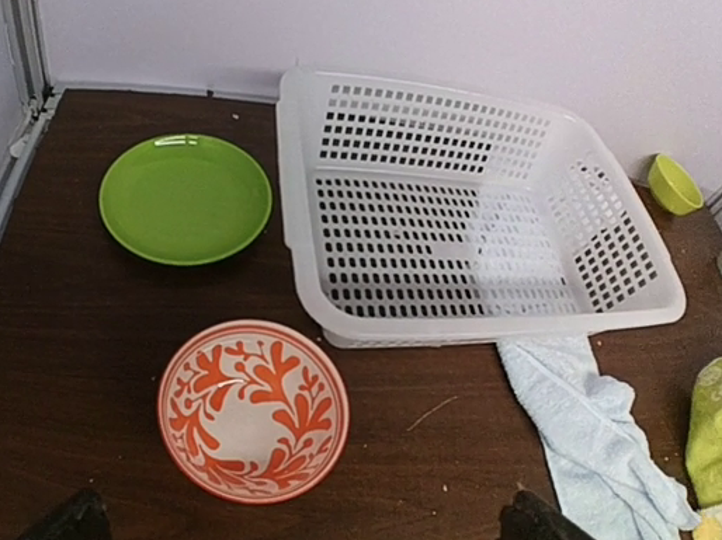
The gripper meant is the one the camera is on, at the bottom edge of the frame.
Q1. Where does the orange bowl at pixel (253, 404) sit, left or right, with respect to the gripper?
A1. Going by the photo, left.

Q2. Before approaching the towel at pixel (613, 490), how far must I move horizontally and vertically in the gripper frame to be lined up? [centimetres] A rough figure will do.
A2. The in-plane displacement from the gripper axis to the towel at pixel (613, 490) amounts to 27 centimetres to the right and 22 centimetres down.

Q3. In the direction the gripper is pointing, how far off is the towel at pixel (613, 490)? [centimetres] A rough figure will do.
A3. 16 centimetres more.

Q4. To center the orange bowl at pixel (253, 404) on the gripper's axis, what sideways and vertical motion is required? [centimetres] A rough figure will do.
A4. Move 4 centimetres to the left and 12 centimetres down.

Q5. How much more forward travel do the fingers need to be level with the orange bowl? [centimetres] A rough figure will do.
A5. 19 centimetres ahead.

